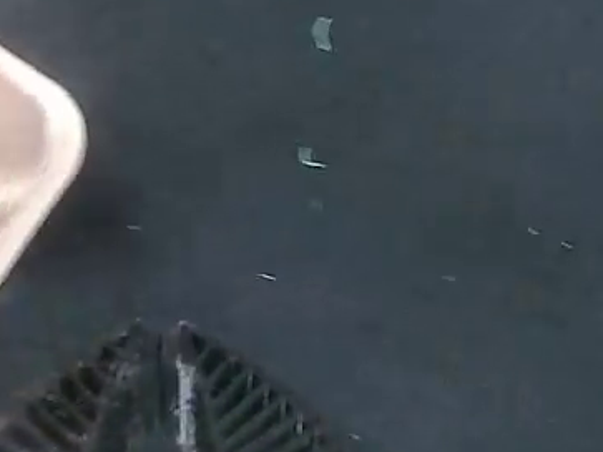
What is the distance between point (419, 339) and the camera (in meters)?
0.23

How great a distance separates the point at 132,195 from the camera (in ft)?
0.70

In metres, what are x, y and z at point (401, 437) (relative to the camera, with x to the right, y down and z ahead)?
(0.031, 0.066, 0.233)

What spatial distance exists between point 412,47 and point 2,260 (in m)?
0.13

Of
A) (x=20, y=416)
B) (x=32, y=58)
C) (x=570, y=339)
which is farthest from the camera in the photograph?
(x=570, y=339)

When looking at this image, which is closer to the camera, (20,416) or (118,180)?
(20,416)

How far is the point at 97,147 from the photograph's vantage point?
0.21m

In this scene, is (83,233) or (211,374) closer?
(211,374)

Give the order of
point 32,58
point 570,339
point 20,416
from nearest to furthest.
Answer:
1. point 20,416
2. point 32,58
3. point 570,339

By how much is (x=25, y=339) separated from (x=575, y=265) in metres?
0.17

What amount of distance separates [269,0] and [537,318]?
126 mm

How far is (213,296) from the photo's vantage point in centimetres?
21.9

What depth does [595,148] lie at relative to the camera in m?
0.24

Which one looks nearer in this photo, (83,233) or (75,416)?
(75,416)

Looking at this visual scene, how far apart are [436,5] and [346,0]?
0.03 meters

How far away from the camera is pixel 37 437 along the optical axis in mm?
100

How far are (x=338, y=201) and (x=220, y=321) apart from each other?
0.05m

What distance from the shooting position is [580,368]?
242 mm

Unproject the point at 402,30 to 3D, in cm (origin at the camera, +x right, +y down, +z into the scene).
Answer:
(2.9, -5.7, 22.4)

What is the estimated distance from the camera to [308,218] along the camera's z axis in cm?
22.3

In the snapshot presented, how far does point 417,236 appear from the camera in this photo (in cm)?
22.9

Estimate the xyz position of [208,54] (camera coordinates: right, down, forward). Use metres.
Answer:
(-0.027, -0.049, 0.214)
